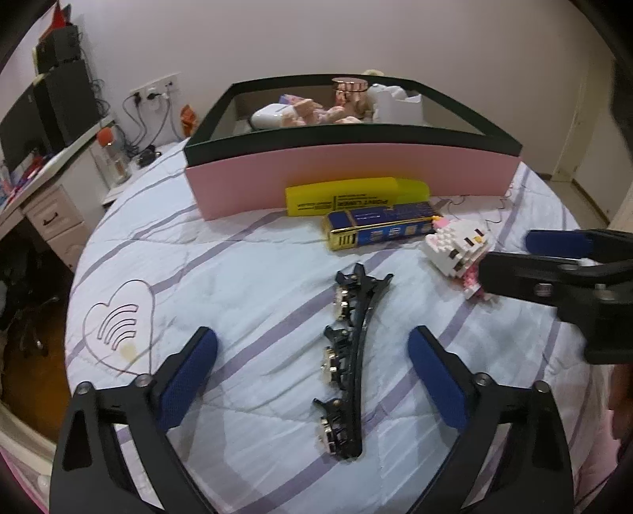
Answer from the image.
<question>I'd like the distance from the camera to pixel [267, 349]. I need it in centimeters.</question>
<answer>About 10.5 centimetres.</answer>
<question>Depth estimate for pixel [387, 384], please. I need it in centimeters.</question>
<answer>About 9.3 centimetres.</answer>
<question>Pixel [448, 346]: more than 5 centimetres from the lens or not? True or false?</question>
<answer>True.</answer>
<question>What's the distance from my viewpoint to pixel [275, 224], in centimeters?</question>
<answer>About 15.7 centimetres.</answer>
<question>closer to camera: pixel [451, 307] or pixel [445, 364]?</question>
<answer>Pixel [445, 364].</answer>
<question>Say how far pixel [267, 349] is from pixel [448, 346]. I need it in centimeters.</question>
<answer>About 8.8 centimetres.</answer>
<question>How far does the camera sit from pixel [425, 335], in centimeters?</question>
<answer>About 9.4 centimetres.</answer>
